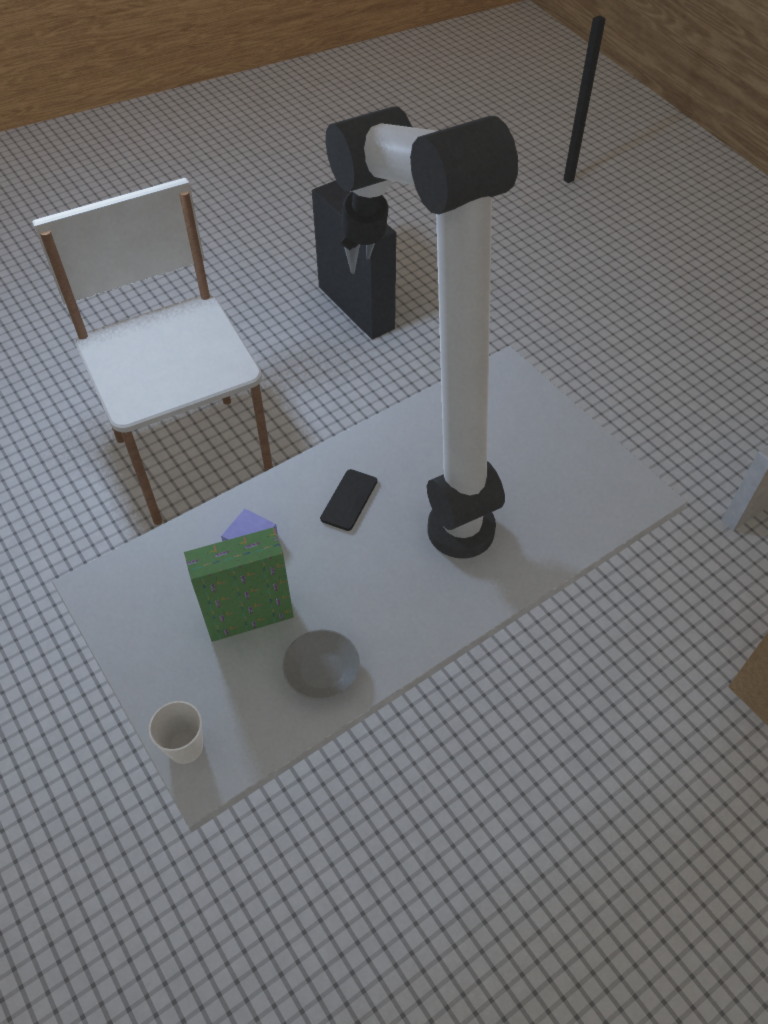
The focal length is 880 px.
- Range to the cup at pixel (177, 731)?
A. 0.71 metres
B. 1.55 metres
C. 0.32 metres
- B. 1.55 metres
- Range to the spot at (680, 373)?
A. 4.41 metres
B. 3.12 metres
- B. 3.12 metres
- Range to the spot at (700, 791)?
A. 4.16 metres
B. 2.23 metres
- B. 2.23 metres
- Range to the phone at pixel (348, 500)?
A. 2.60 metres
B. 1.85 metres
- B. 1.85 metres
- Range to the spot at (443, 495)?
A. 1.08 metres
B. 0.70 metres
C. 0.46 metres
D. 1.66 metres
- D. 1.66 metres
